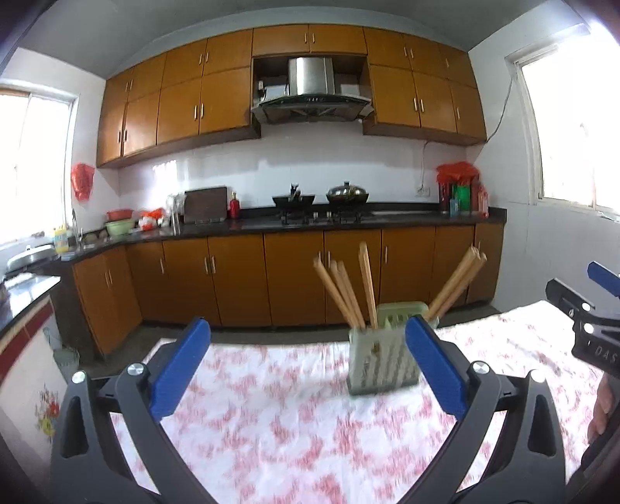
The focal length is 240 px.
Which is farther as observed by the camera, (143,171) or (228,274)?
(143,171)

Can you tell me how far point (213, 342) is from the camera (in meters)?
1.488

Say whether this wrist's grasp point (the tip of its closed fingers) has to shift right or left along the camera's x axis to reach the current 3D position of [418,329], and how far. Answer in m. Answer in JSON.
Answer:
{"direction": "right", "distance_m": 0.052}

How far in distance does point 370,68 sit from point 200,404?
6.884ft

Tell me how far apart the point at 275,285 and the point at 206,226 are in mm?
676

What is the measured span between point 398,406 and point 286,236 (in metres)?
1.245

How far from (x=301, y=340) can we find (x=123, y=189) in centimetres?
232.3

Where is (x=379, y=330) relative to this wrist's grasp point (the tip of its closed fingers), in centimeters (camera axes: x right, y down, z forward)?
(9.7, 7.1, 17.3)

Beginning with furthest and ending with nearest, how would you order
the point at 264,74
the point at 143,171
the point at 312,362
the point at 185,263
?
the point at 143,171, the point at 264,74, the point at 185,263, the point at 312,362

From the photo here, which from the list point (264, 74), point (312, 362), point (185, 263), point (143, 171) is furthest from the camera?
point (143, 171)

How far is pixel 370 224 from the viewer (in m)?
1.464

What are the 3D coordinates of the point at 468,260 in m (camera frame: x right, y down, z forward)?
(0.202, 0.010, 0.253)

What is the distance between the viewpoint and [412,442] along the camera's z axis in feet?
0.754

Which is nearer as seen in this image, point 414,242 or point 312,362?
point 312,362

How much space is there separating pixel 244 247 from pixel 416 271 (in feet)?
3.857

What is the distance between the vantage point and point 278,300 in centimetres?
156.6

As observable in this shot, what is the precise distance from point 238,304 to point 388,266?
1049 millimetres

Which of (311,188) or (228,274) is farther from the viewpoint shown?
(311,188)

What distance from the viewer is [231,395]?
1.131 feet

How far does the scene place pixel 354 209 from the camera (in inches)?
67.58

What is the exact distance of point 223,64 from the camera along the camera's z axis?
1.337 meters

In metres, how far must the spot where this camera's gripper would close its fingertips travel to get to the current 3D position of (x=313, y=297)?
1.461

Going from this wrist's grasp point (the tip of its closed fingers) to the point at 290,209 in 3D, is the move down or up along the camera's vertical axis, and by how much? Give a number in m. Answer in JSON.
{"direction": "up", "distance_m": 0.337}

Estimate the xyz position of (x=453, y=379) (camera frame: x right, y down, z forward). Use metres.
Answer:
(0.051, 0.044, 0.063)

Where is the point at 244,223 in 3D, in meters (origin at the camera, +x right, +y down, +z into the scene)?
(-0.465, -0.214, 1.670)

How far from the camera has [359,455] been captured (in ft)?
0.743

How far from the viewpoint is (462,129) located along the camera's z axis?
4.899ft
